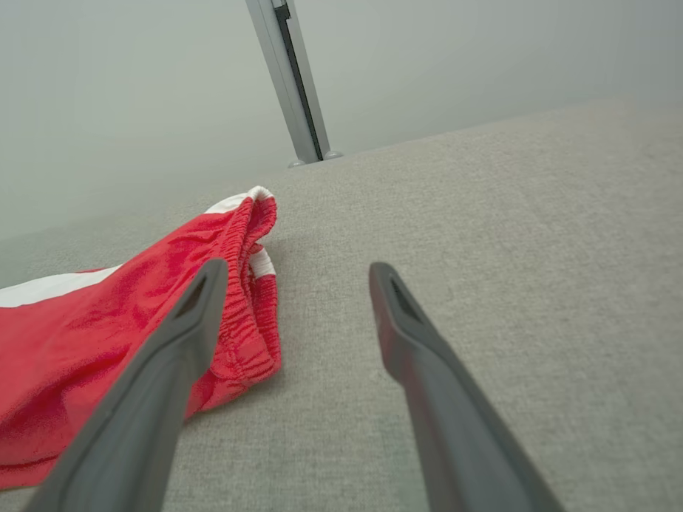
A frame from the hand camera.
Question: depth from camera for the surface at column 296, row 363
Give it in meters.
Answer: 0.180 meters

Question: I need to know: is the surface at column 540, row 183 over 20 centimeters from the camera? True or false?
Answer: True

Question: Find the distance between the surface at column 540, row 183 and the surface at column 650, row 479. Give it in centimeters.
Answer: 18.1 centimeters

